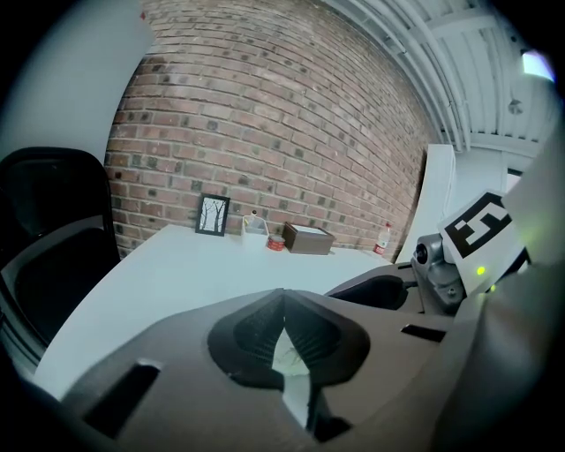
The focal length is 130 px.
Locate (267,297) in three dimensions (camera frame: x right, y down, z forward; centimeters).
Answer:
(-1.1, 5.0, 8.3)

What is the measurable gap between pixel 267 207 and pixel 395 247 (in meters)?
1.39

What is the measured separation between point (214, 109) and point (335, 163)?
0.57 meters

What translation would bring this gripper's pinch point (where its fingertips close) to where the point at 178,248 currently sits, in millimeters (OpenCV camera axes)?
(-313, 19, 219)

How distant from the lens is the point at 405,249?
3.365ft

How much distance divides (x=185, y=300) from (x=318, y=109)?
80.9 centimetres

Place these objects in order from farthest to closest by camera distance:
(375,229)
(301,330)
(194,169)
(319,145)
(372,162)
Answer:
(375,229)
(372,162)
(319,145)
(194,169)
(301,330)

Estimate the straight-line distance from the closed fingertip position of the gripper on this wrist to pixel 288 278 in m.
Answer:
0.27

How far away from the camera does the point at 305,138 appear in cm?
52.0

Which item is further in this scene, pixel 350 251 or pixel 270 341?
pixel 350 251

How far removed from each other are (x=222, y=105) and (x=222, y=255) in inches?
21.38

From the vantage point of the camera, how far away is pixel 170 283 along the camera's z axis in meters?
0.21

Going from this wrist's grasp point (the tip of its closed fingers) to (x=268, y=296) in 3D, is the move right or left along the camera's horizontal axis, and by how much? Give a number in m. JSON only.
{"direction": "left", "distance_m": 0.018}

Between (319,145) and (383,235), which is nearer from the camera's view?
(319,145)

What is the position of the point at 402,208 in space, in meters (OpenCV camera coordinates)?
(1.070, -0.136, 0.958)

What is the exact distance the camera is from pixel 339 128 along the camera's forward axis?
0.55 meters

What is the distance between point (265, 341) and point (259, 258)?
36.1 centimetres

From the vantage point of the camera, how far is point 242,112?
409 mm

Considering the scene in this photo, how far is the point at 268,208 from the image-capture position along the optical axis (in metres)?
0.57

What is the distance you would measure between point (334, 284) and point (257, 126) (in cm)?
62.9

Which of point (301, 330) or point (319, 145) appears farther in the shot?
point (319, 145)

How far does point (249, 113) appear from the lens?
0.42 m

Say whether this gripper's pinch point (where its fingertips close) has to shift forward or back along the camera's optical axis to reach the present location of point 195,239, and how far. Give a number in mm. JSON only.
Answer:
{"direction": "forward", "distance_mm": 297}

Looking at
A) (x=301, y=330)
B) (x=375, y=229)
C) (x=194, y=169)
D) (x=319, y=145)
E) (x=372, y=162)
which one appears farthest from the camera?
(x=375, y=229)

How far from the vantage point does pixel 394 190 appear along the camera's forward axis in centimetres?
83.8

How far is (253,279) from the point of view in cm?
31.9

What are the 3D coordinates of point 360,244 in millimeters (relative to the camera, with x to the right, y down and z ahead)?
(554, 145, 866)
